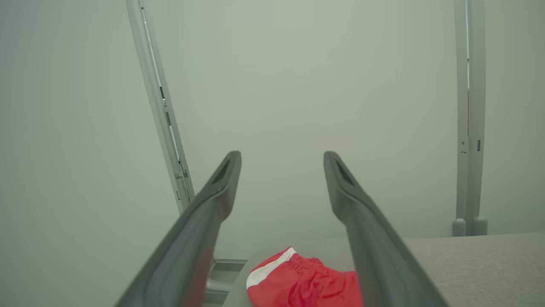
how far away is point <214, 25> from the bench seen at <468, 264>
Give it in inches. Round it. Spell it out. Answer: Thirty-six inches.
Next: the wall seen at <298, 85> or the bench seen at <468, 264>, which is closer to the camera? Answer: The bench.
whats closer to the camera point <214, 25> or point <230, 175> Answer: Point <230, 175>.
How far do you reckon point <272, 216> is from the wall seen at <298, 85>? Give it in inches. Round it. Spell it out. Answer: Twenty inches.
How far away does point <334, 97> sit from the point where this was shot? Give it in inches. Round it. Spell it out. Answer: Twenty-seven inches.
